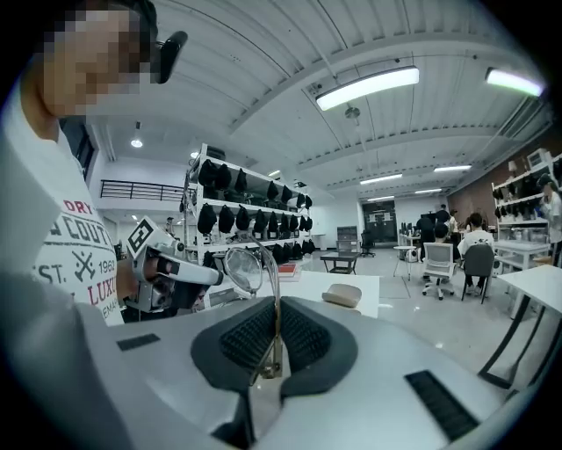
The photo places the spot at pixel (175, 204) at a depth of 531 cm.
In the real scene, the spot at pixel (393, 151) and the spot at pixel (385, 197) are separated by 250 cm, point to point.
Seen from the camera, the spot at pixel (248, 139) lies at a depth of 214 cm.
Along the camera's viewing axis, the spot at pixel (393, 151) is 231 cm out.
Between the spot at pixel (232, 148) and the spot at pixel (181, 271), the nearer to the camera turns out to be the spot at pixel (181, 271).
